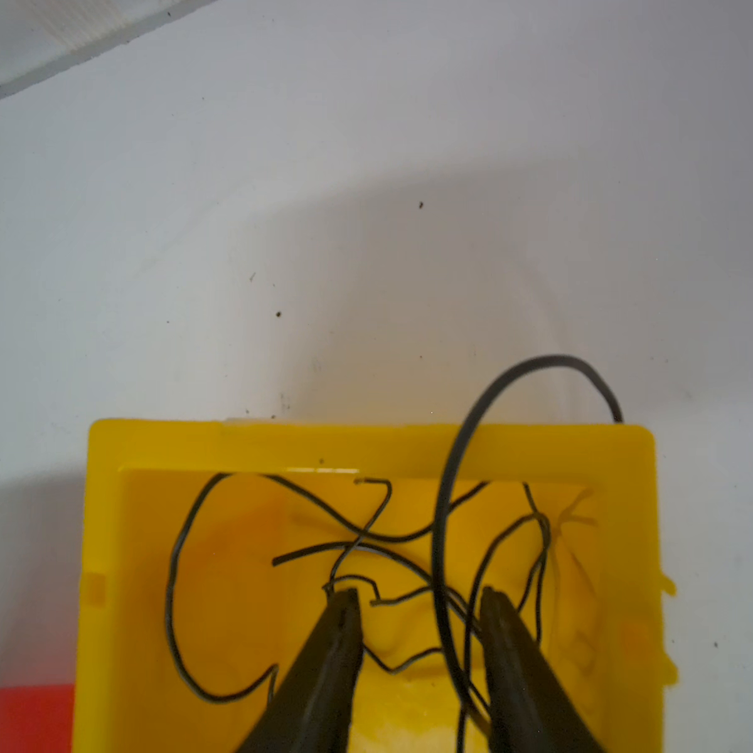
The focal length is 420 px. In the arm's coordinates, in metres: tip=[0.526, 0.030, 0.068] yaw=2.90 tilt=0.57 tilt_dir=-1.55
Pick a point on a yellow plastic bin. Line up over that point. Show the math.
Yellow plastic bin: pixel (125, 715)
Going straight down, the gripper lands at: (440, 538)
Gap right in the image ≈ -0.067 m
Gap up in the image ≈ -0.023 m
Image right, in the arm's axes = (cos(yaw), sin(yaw)) = (cos(2.90), sin(2.90)) = (-0.971, 0.239)
Image up, in the arm's axes = (-sin(yaw), cos(yaw)) = (-0.239, -0.971)
Move = gap right * image right + gap up * image up = -0.067 * (-0.971, 0.239) + (-0.023) * (-0.239, -0.971) = (0.071, 0.006) m
Target = tip + move = (0.526, 0.030) + (0.071, 0.006) = (0.597, 0.036) m
Distance to move = sqrt(0.071^2 + 0.006^2) = 0.071 m
Lined up already (within 0.02 m)? 0.071 >= 0.02, so no
